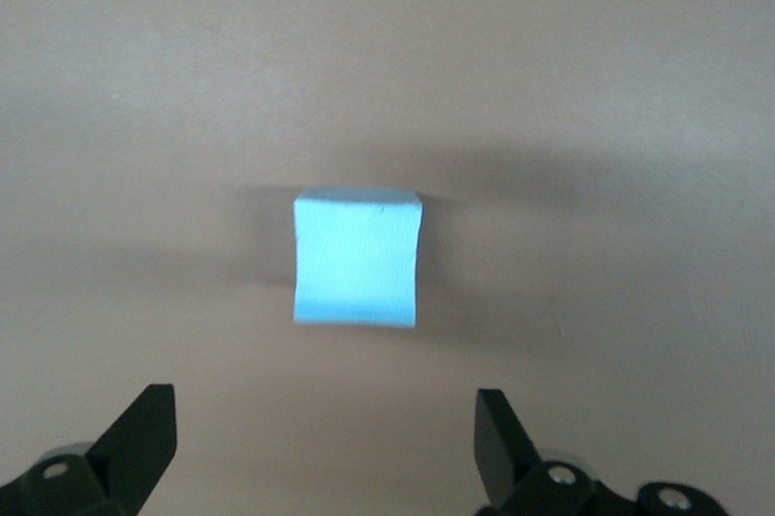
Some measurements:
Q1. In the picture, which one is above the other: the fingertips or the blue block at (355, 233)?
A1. the blue block at (355, 233)

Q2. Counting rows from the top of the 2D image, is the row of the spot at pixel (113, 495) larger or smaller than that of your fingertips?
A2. larger

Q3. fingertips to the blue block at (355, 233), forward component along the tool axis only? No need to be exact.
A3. 7 cm

